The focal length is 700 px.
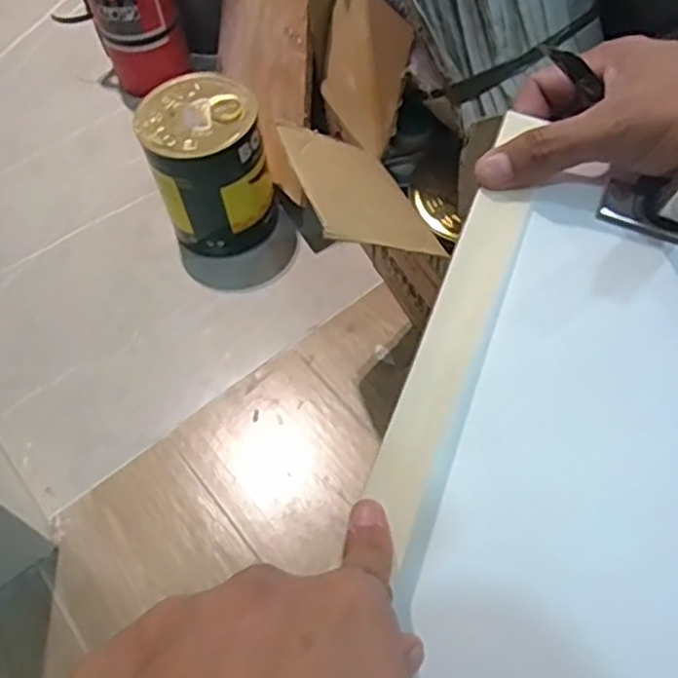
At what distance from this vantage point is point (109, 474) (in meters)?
0.863

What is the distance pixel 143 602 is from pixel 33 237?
24.12 inches

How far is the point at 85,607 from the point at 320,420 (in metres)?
0.347

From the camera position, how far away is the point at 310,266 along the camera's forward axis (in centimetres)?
102.4

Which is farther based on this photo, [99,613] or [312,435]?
[312,435]

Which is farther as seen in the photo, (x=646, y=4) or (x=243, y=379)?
(x=243, y=379)

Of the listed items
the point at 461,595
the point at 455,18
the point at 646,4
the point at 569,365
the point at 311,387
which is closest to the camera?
the point at 461,595

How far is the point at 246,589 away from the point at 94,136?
119.3cm

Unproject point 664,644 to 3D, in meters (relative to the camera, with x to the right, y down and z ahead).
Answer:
(0.122, 0.114, 0.260)

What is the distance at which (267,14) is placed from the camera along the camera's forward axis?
0.955m

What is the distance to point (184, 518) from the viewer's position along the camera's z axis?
0.830m

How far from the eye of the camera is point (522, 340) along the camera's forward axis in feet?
0.975

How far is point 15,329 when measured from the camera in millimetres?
979

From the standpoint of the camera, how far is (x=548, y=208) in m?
0.319

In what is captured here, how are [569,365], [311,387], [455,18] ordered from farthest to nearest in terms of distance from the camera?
[311,387], [455,18], [569,365]

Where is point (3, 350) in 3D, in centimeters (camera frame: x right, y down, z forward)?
(-46.4, 1.6, 96.4)

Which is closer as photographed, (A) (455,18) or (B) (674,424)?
(B) (674,424)

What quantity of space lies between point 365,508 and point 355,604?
0.094m

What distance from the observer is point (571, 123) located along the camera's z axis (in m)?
0.297

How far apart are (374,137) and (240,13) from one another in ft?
1.262

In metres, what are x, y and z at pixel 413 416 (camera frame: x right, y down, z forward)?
(0.031, 0.032, 0.286)

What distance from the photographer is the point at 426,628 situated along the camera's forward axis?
25.9cm

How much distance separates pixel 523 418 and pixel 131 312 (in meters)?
0.805
